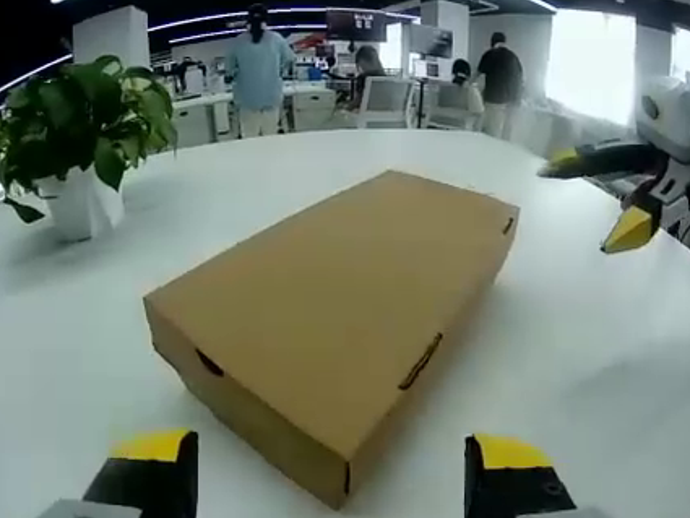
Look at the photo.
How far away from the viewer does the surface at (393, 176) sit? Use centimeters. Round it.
around 36 cm
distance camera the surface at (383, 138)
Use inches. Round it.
around 38 in
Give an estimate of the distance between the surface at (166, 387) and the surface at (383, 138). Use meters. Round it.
around 0.89 m
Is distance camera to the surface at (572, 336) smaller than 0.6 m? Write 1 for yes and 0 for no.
1
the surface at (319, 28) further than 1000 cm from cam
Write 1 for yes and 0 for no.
0
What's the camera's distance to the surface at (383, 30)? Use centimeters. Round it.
around 277 cm
